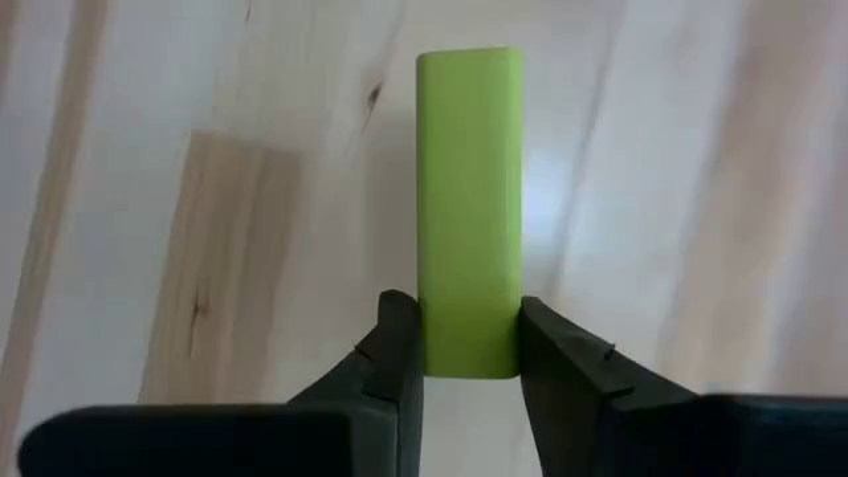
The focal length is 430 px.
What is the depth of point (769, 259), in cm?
15.7
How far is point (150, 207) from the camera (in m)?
0.142
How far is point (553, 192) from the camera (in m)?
0.151
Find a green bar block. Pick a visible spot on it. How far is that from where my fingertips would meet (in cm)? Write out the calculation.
Where the fingertips would meet: pixel (474, 313), depth ≈ 10.9 cm
Green bar block: pixel (469, 78), depth ≈ 9.4 cm
Forward = object depth − fingertip depth = 9.4 − 10.9 = -1.5 cm
Right of the fingertips ≈ -0.2 cm
Down from the fingertips ≈ -5.4 cm
Straight-line distance = √(forward² + right² + down²) = √((-1.5)² + (-0.2)² + (-5.4)²) = 5.6 cm
